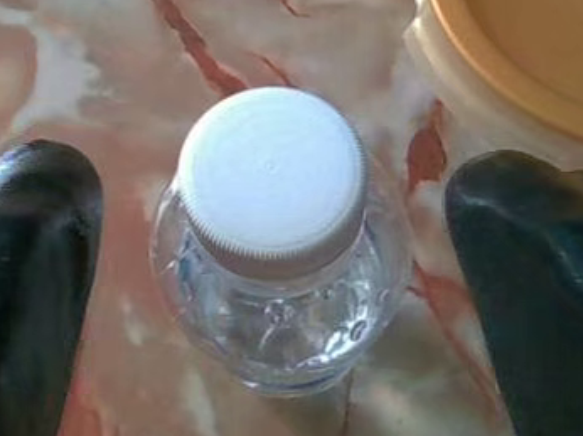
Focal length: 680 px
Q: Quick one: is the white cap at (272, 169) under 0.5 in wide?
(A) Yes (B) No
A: (B) No
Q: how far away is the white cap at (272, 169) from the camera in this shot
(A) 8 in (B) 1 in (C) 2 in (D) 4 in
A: (D) 4 in
